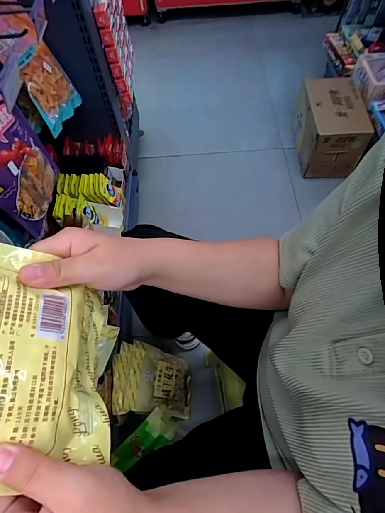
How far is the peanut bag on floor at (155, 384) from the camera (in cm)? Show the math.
Edge pixels: (140, 341), (140, 414)
Actual size ≈ 19.7 cm
Size in the image = 414 - 341 = 73 px
Focal length ≈ 320 px
Distance from the camera = focal length · actual size / size in the image = 320 · 19.7 / 73 = 86.4 cm
